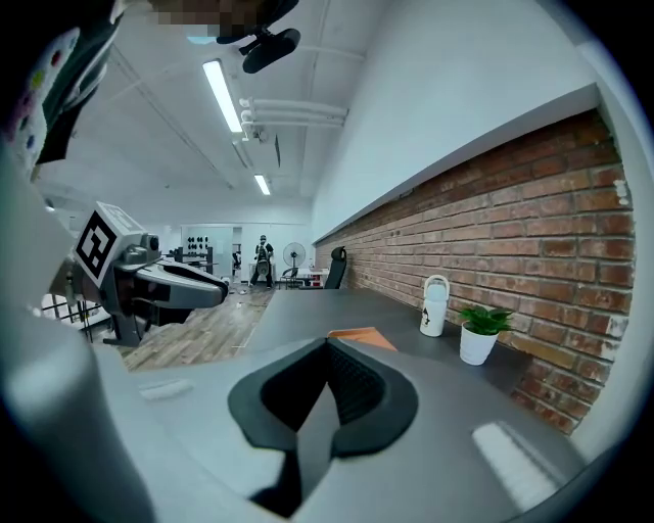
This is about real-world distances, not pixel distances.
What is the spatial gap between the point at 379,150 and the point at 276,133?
7.333ft

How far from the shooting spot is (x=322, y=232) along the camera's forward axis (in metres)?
3.10

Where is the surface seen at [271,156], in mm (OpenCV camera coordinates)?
(-1032, -1951, 2463)

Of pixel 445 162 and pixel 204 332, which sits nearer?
pixel 445 162

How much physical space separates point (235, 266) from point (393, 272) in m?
5.08

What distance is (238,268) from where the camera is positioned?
15.526ft

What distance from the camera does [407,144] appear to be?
0.64 m

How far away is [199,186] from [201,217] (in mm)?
1136

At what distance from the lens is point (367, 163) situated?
109.9cm

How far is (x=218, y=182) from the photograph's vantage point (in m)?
4.07

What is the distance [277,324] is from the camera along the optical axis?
605mm

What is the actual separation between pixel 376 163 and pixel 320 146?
2.22 metres

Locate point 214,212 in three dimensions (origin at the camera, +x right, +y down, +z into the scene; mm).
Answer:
(-3796, -1649, 4419)

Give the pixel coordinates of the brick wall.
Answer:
[510, 225]

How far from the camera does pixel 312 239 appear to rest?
4711mm

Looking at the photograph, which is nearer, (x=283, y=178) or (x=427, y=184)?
(x=427, y=184)

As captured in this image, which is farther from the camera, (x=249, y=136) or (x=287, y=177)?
(x=287, y=177)

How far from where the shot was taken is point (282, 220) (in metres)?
4.81
